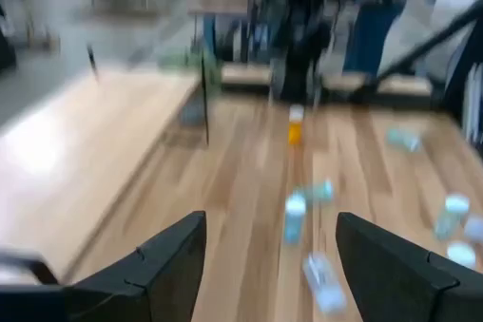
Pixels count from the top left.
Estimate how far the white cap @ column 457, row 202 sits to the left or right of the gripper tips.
right 10.5 inches

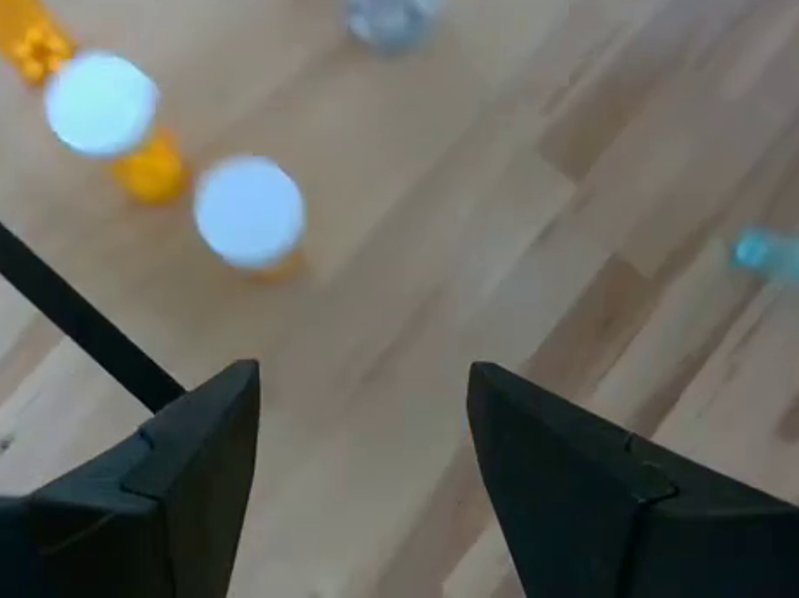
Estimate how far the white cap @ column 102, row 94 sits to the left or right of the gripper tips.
left 2.6 inches

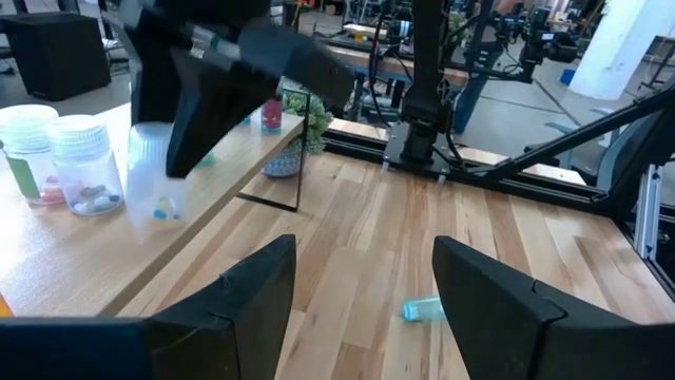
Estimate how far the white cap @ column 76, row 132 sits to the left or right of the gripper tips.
left 6.8 inches

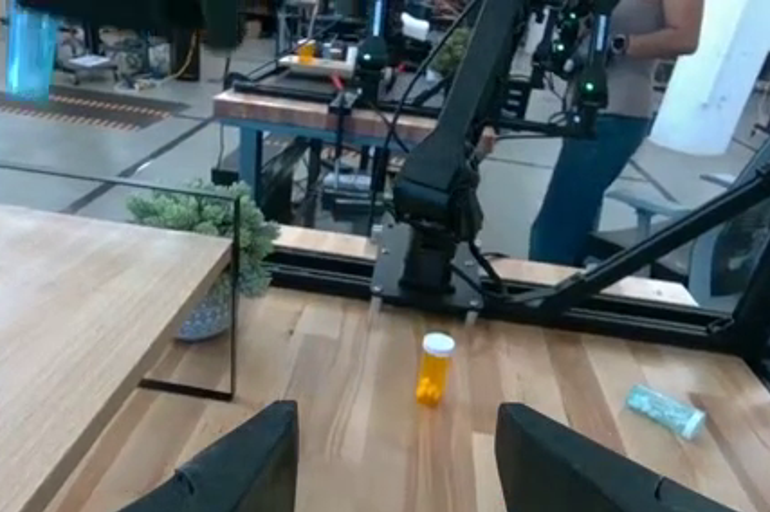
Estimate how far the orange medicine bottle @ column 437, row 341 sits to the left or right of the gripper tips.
right 2.3 inches

